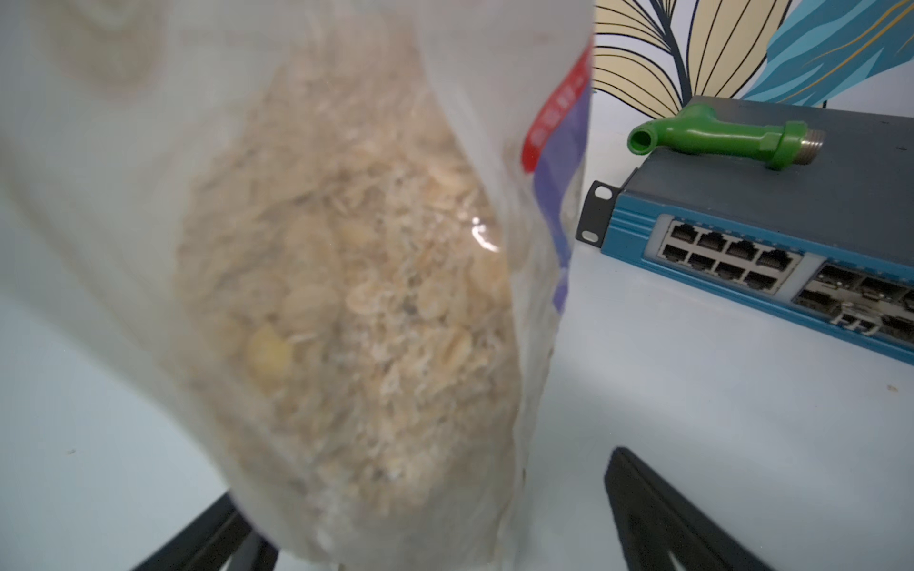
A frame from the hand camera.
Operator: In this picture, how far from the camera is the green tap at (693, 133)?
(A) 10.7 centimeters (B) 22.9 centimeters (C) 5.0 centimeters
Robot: (B) 22.9 centimeters
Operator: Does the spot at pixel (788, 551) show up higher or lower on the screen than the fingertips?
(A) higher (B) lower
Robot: (B) lower
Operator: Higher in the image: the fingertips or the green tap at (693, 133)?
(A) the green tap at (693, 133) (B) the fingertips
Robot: (A) the green tap at (693, 133)
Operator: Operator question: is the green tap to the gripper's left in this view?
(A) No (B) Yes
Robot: (A) No
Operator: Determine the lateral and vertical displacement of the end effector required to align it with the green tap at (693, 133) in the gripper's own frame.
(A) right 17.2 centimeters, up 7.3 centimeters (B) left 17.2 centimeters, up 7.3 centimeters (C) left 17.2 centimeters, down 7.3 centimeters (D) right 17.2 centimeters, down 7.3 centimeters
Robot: (A) right 17.2 centimeters, up 7.3 centimeters
